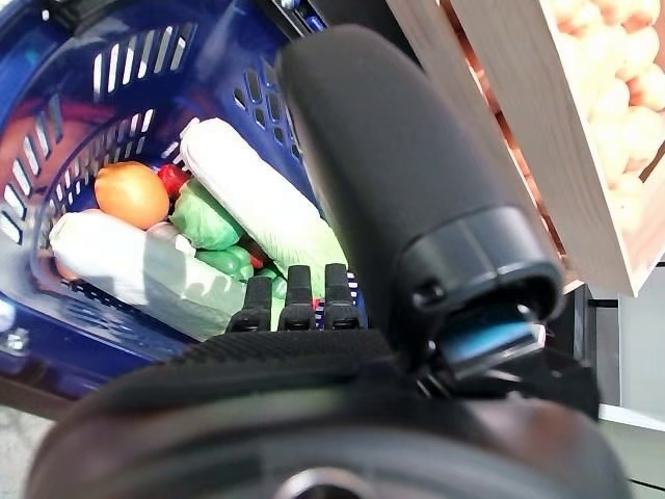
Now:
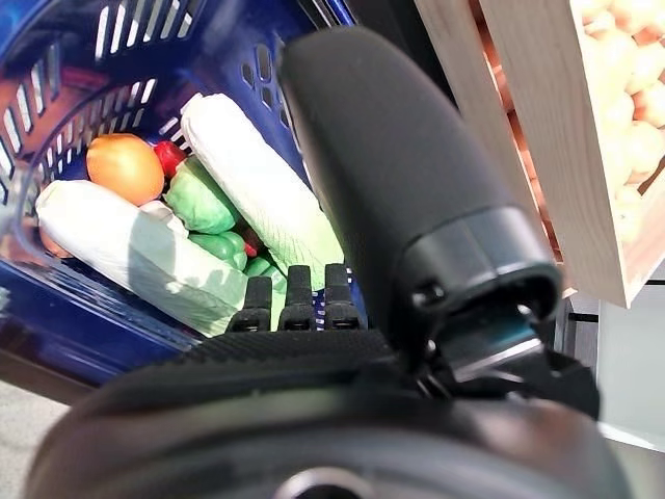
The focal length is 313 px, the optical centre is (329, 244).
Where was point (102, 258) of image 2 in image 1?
[114, 282]
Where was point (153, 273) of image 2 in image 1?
[163, 294]
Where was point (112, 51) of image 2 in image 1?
[110, 89]
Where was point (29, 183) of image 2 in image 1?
[42, 218]
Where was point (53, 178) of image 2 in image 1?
[64, 210]
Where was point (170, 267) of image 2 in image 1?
[179, 287]
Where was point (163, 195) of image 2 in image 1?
[169, 217]
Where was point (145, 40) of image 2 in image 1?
[140, 76]
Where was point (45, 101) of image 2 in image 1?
[50, 145]
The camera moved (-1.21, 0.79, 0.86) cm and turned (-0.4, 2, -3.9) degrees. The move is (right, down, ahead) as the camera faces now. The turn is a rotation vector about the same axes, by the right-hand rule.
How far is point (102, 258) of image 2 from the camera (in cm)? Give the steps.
Match in image 1: (114, 282)
Lens distortion: small
Without the rotation = (114, 282) rotated by (0.4, -2, 3.9) degrees = (96, 265)
Shift in y = 265 - 258 = 7 px, too small to triangulate
Depth by eye: about 29.2 cm
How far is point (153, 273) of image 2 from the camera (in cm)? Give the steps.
Match in image 1: (163, 294)
Lens distortion: small
Without the rotation = (163, 294) rotated by (0.4, -2, 3.9) degrees = (146, 281)
Shift in y = 281 - 273 = 8 px, too small to triangulate
Depth by eye: about 31.0 cm
